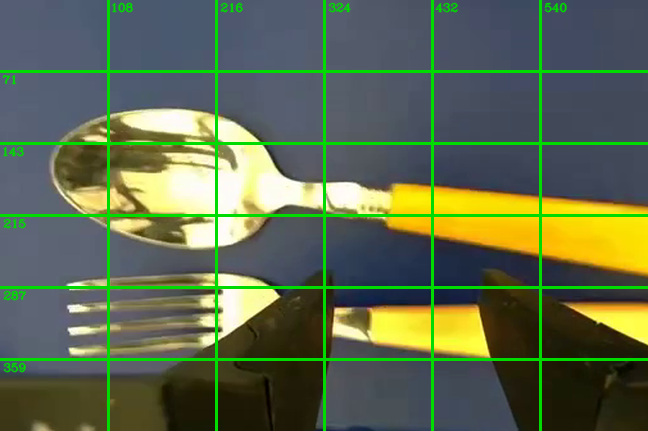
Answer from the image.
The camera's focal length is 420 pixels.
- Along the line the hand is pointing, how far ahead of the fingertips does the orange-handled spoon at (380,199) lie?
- 29mm
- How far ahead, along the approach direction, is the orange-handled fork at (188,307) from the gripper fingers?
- 26mm
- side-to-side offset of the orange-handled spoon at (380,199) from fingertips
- left: 7mm
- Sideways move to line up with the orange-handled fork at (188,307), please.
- left: 72mm
